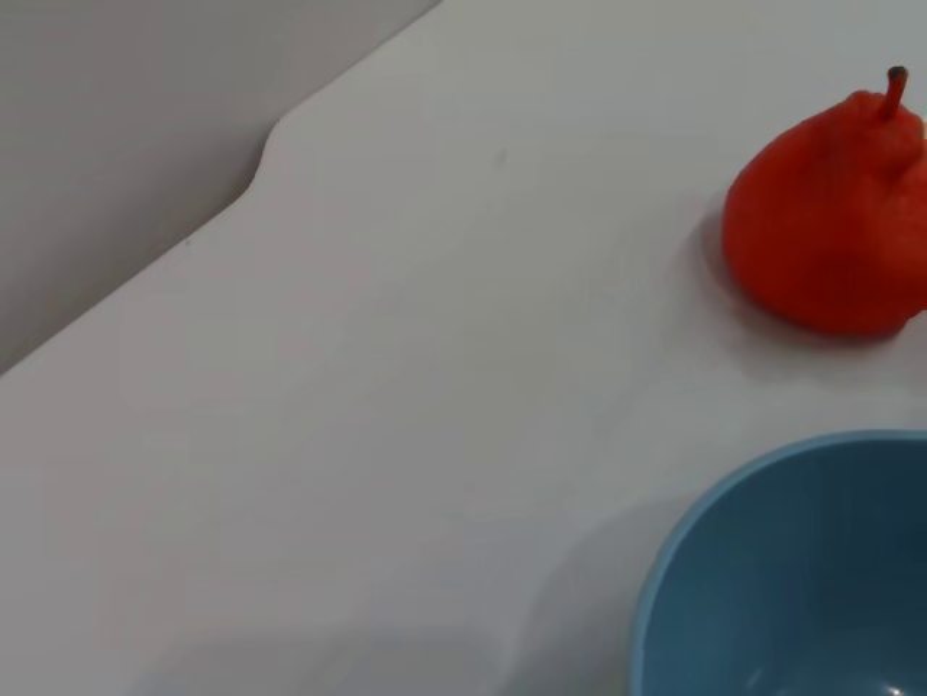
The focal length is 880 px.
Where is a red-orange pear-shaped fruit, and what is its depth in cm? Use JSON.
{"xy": [829, 218], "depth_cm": 30.6}
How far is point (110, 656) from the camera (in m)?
0.26
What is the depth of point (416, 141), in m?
0.40
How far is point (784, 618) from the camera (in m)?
0.24
